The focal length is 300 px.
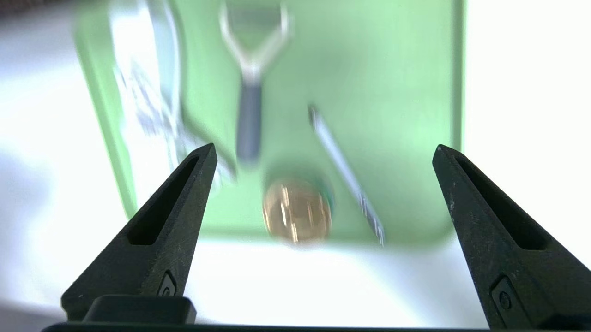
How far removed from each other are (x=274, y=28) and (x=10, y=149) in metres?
0.443

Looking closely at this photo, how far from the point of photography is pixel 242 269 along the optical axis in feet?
1.199

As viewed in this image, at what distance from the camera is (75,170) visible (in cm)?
40.6

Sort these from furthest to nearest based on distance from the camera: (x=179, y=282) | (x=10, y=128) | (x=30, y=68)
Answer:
(x=10, y=128), (x=30, y=68), (x=179, y=282)

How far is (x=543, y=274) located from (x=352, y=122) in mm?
219

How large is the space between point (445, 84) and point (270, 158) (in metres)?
0.173

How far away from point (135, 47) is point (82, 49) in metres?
0.114

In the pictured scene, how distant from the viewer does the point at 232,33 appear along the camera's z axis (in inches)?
11.23

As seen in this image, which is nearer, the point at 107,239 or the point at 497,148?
the point at 497,148

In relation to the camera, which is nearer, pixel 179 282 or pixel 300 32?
pixel 179 282

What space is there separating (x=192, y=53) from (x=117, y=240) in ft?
0.898

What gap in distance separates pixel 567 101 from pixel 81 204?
21.98 inches

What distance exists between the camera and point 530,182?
24.6 centimetres

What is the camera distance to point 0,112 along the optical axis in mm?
419

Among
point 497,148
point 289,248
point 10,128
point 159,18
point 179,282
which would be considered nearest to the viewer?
point 179,282

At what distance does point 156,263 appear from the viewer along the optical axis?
0.069 meters

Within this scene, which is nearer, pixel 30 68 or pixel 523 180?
pixel 523 180

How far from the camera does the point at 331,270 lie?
0.328m

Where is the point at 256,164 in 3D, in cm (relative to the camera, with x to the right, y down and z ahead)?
(-4.4, -0.4, 31.6)

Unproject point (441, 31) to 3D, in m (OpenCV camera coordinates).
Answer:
(0.113, -0.108, 0.234)

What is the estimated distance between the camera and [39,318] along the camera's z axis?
0.536 metres

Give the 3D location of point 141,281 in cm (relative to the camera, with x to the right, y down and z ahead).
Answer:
(-3.3, 2.4, 6.3)

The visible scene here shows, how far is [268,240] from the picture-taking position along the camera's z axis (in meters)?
0.342
